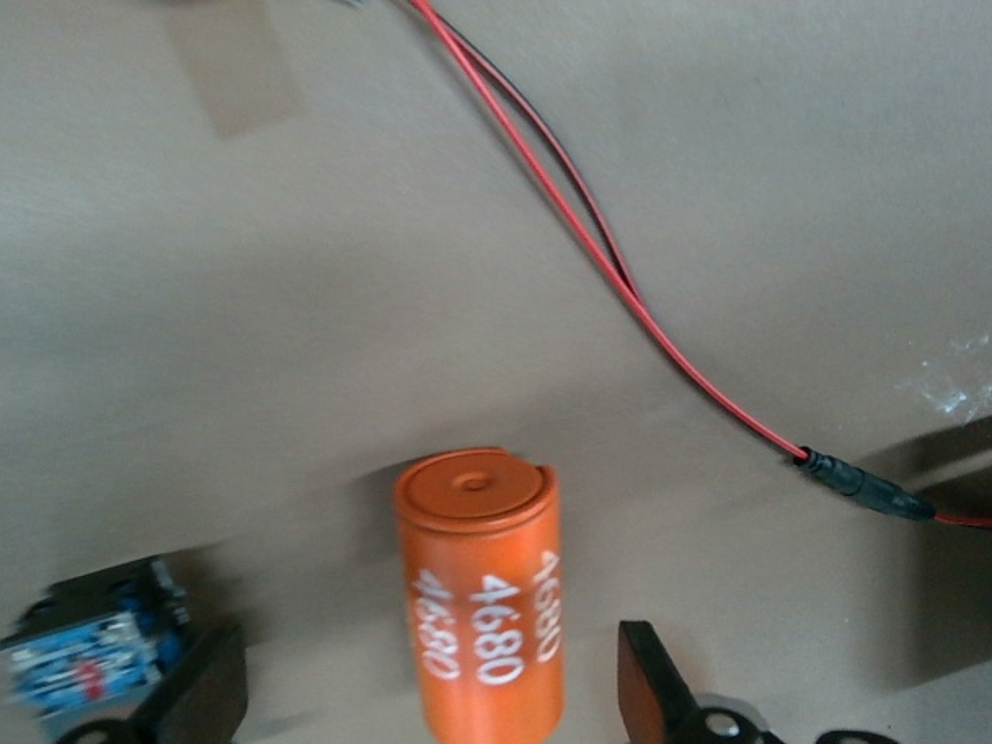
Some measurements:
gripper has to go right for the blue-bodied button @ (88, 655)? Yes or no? No
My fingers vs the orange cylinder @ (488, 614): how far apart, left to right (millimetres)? 14 right
